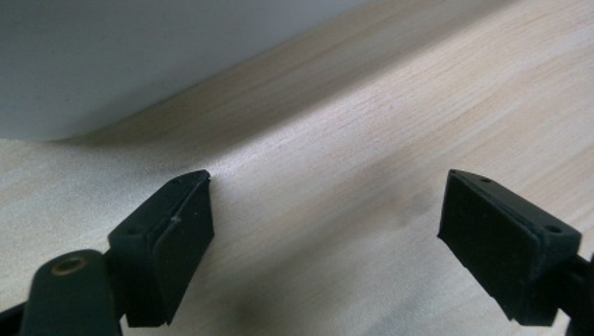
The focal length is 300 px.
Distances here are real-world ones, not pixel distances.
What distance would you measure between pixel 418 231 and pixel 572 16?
0.119 m

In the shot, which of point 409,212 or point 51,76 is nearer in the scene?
point 51,76

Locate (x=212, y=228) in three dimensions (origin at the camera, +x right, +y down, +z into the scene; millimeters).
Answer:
(-27, 20, 99)

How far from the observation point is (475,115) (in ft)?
0.392

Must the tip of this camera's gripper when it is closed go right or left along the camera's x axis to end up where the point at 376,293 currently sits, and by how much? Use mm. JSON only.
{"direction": "right", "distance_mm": 17}

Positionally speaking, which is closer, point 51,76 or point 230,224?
point 51,76

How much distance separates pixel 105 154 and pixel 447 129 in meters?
0.123

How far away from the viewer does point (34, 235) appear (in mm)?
92

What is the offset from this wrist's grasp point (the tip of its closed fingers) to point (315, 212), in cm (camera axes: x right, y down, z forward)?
(-0.4, 0.9, -0.7)

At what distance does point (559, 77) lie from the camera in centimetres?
12.7

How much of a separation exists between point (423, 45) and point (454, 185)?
64 mm

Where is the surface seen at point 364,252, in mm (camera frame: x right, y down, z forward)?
(24, 30, 107)

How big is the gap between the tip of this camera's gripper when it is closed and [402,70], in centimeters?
5.4

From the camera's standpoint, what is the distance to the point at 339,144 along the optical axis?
0.110 metres

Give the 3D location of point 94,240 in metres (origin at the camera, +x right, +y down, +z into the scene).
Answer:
(-0.063, 0.023, 0.095)

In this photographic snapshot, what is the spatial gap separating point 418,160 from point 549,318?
61 mm

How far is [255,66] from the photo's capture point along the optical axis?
4.30 inches

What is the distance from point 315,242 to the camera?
10.5cm

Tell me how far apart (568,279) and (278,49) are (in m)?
0.103

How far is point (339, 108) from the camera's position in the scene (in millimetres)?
112

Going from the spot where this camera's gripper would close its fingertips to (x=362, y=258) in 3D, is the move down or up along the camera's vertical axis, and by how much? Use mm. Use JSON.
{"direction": "down", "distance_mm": 25}

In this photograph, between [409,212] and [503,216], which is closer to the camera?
[503,216]

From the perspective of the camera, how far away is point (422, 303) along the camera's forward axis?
4.22 inches

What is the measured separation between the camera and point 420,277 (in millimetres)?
108

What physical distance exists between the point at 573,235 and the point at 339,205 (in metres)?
0.062
